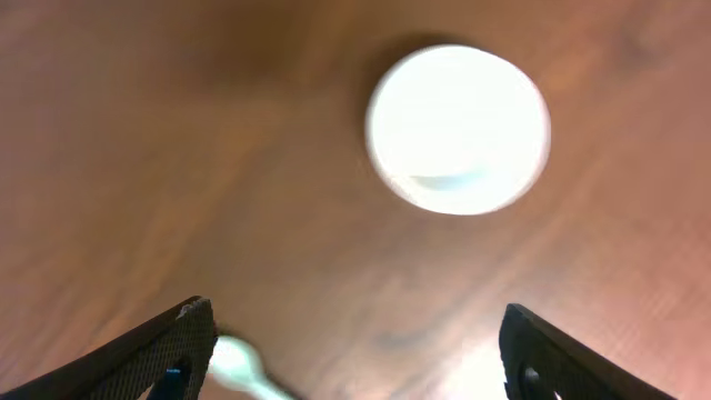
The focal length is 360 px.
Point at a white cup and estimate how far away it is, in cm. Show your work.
Pixel: (458, 128)
Opposite edges: (364, 130), (550, 130)
Apparent span = 550 - 364 = 186 px
True span ~ 15.6 cm
Depth = focal length * true span / apparent span = 360 * 15.6 / 186 = 30.2 cm
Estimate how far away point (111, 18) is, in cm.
31.6
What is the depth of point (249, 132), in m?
0.311
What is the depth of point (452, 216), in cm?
30.4
